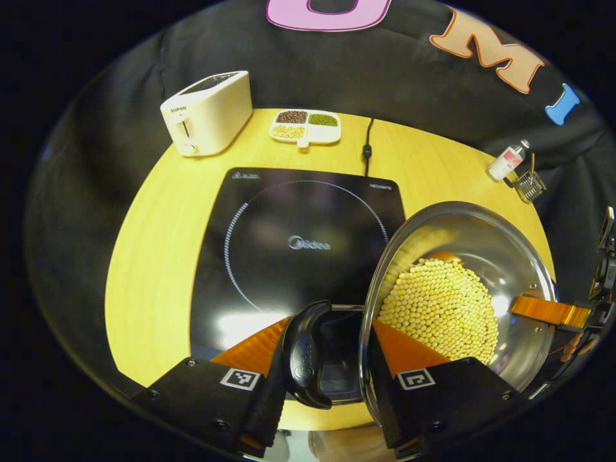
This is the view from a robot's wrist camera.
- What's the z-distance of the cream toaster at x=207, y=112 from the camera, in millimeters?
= 261
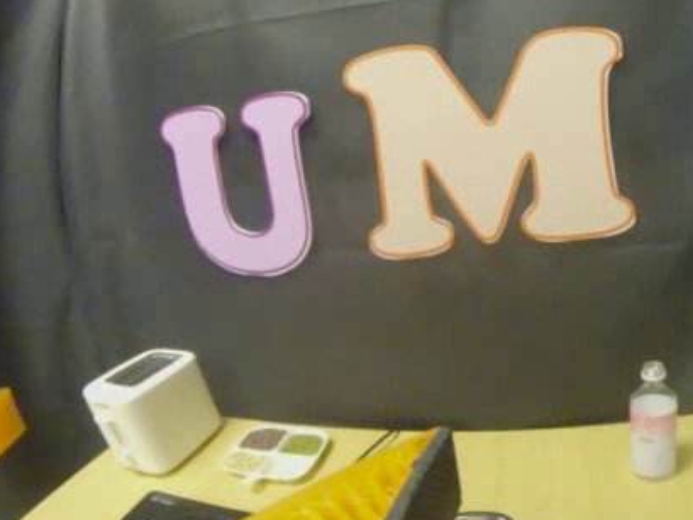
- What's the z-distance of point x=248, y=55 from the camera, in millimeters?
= 782
